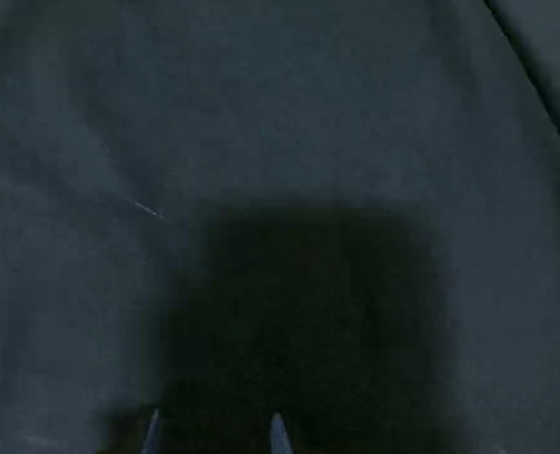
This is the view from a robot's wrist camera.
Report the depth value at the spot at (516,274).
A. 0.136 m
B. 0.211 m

A

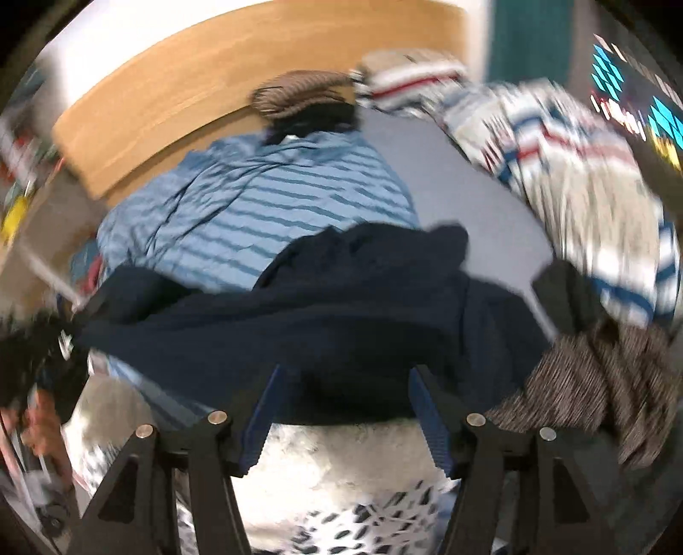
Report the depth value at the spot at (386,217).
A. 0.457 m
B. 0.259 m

A

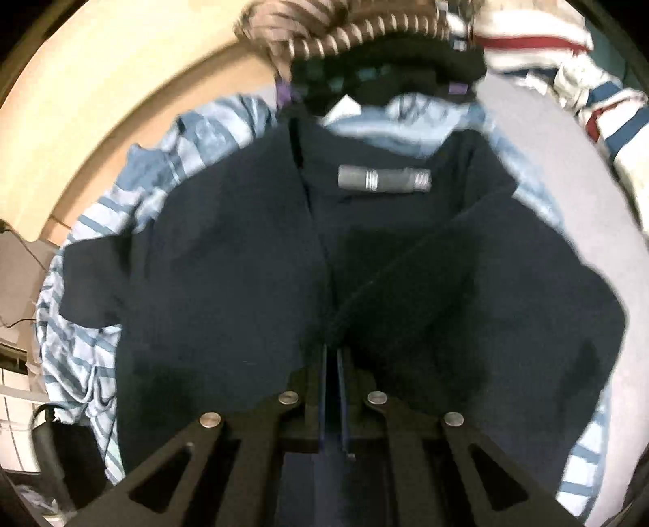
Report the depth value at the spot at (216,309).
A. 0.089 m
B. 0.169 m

B

